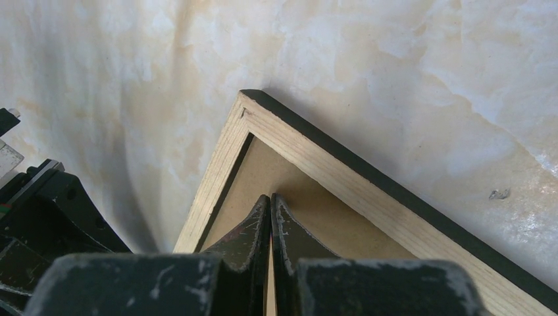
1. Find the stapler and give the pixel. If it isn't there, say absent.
absent
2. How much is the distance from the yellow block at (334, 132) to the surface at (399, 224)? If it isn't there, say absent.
absent
3. Report the point-to-point distance between the surface at (449, 112) and the surface at (133, 174).
It comes to 22.0 centimeters.
4. Estimate the camera's range to the surface at (473, 126).
11.2 centimeters or so.
